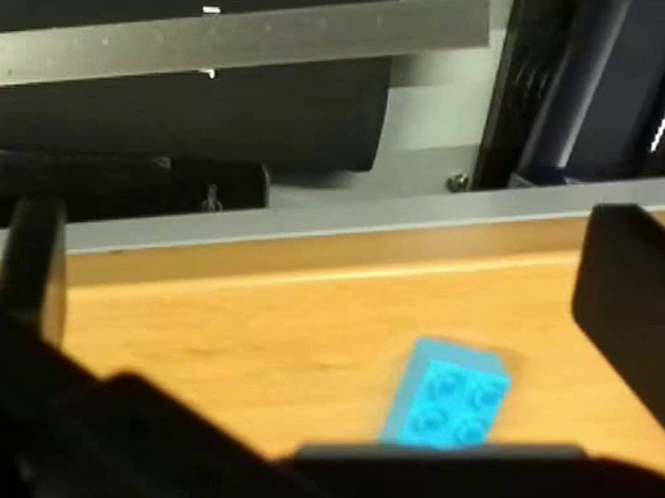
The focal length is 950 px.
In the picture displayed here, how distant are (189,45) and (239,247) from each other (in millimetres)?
120

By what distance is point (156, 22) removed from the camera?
0.472m

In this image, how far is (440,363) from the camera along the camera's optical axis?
41.1 cm

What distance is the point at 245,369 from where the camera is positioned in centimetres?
41.5

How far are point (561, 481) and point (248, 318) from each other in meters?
0.312

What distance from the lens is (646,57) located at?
531mm

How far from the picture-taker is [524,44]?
0.560 m

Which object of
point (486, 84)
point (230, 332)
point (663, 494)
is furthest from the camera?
point (486, 84)

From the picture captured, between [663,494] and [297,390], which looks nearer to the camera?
[663,494]

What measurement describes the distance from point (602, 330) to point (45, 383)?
10.0 centimetres

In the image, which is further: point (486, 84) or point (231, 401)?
point (486, 84)

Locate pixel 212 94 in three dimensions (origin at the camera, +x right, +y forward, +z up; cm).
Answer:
(-6.4, 50.2, 8.3)

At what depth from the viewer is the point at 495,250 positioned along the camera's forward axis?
42.3 centimetres

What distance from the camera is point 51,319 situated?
0.435 ft

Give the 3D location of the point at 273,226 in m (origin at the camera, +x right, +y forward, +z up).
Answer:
(-0.028, 0.449, 0.011)

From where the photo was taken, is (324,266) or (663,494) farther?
(324,266)

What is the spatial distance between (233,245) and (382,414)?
0.324 ft

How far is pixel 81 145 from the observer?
1.658ft

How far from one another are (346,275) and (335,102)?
14.1 cm

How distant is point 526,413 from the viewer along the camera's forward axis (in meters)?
0.440

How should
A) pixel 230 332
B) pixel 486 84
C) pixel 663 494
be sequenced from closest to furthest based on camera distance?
pixel 663 494, pixel 230 332, pixel 486 84

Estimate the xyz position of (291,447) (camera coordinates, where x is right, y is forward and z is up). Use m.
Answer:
(-0.020, 0.432, -0.088)

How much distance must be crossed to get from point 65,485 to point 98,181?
0.436 meters
